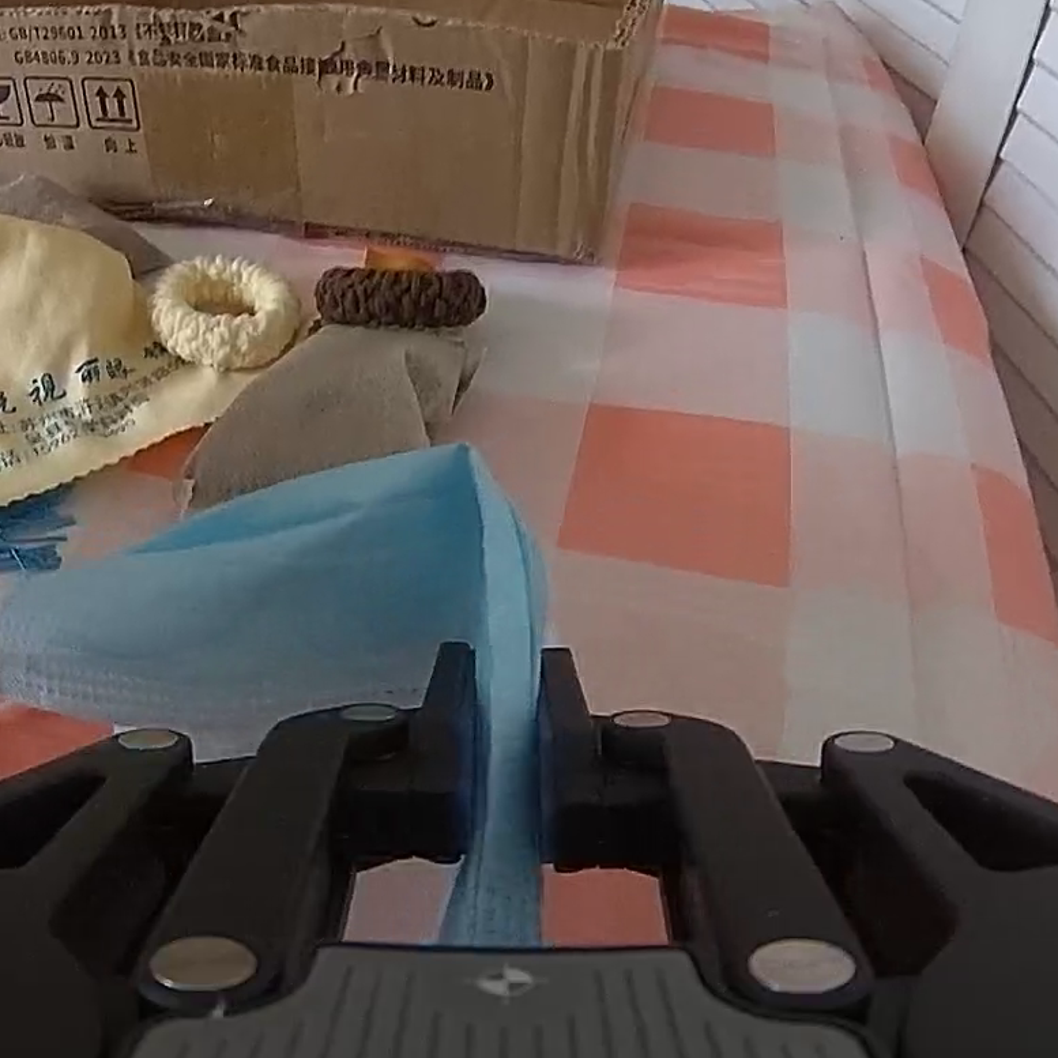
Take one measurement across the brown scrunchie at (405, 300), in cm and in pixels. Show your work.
Real size ≈ 4.7 cm
Edge pixels: (316, 299), (486, 299)
Size in the image = 486 - 316 = 170 px
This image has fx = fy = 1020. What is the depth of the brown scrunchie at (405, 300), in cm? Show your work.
Distance from the camera = focal length * real size / size in the image = 1020 * 4.7 / 170 = 28.2 cm
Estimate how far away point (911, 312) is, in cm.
31.9
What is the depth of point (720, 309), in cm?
31.1
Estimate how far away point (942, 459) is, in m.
0.27
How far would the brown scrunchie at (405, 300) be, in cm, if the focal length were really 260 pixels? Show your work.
Distance from the camera = focal length * real size / size in the image = 260 * 4.7 / 170 = 7.2 cm
